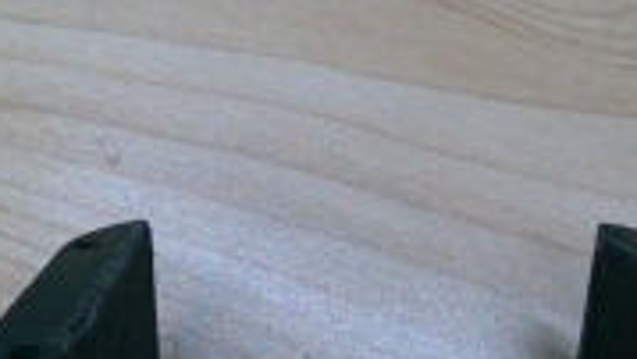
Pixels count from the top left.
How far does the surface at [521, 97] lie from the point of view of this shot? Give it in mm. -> 134 mm
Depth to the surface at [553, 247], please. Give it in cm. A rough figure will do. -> 12 cm
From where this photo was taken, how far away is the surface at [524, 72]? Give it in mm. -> 137 mm
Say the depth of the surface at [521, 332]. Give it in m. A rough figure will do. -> 0.11 m
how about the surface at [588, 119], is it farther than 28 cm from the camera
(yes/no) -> no
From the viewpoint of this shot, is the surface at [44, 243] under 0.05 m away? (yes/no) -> no
